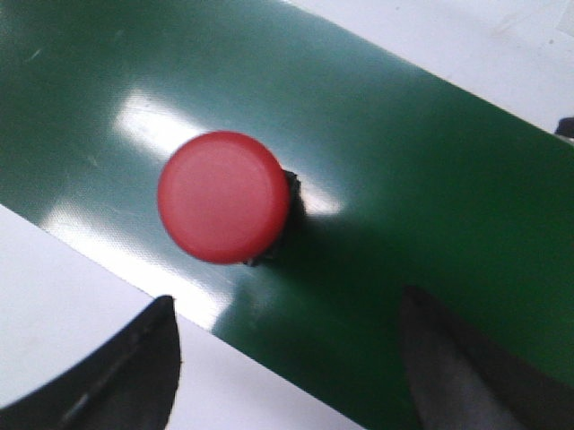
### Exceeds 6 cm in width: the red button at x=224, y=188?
No.

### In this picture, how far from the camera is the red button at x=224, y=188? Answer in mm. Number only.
107

